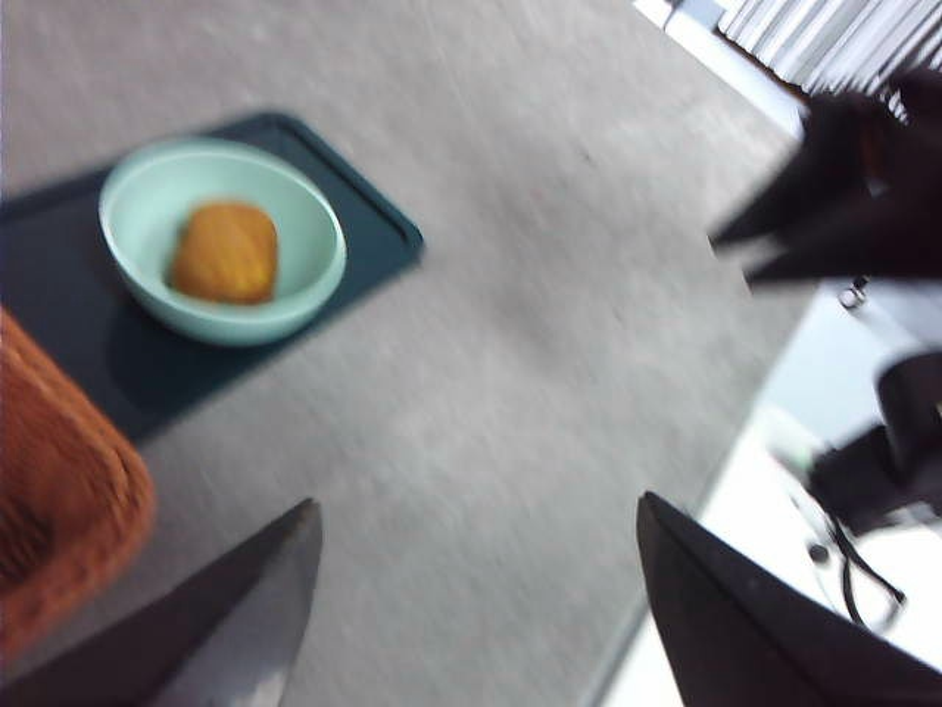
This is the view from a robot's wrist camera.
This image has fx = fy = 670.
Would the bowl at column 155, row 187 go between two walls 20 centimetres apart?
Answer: Yes
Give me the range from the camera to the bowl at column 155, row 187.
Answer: The bowl at column 155, row 187 is at a depth of 37.7 centimetres.
